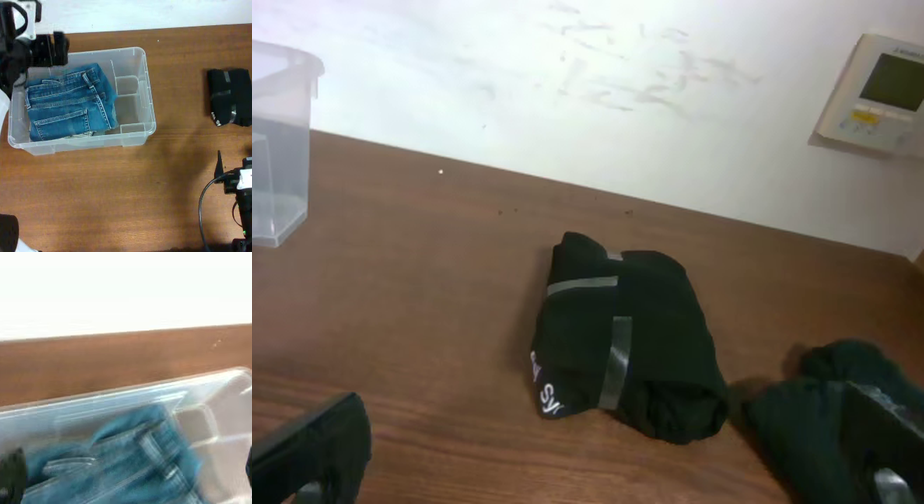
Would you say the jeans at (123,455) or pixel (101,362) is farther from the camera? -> pixel (101,362)
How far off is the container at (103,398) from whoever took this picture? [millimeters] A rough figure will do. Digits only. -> 282
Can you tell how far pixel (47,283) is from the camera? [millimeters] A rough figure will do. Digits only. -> 348
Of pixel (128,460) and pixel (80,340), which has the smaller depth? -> pixel (128,460)
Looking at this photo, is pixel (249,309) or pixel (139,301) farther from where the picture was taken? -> pixel (249,309)
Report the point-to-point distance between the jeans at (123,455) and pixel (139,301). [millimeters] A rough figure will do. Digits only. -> 275
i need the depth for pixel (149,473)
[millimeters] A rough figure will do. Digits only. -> 276
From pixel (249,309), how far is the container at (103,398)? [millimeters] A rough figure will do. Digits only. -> 429
